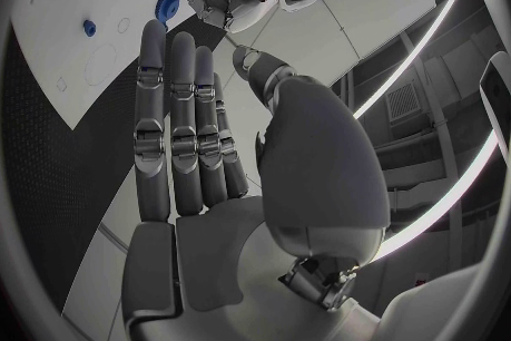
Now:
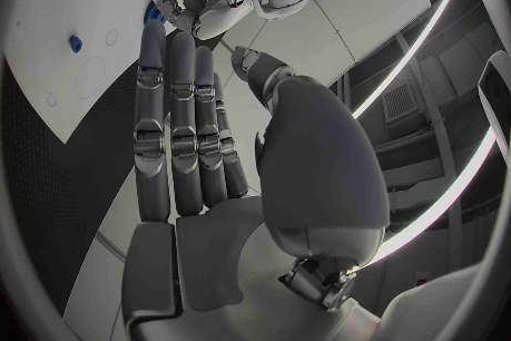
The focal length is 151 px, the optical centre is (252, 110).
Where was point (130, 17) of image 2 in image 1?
[143, 6]
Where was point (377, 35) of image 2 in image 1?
[382, 33]
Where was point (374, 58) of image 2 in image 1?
[378, 57]
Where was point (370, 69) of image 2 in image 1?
[374, 68]
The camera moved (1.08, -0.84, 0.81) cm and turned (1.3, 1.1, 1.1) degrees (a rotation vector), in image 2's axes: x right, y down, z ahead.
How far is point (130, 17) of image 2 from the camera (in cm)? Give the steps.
Match in image 1: (143, 6)
Lens distortion: too large to triangulate
Depth by eye ~ 17.6 cm
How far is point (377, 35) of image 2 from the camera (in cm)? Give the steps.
Match in image 1: (382, 33)
Lens distortion: too large to triangulate
Depth by eye ~ 96.6 cm
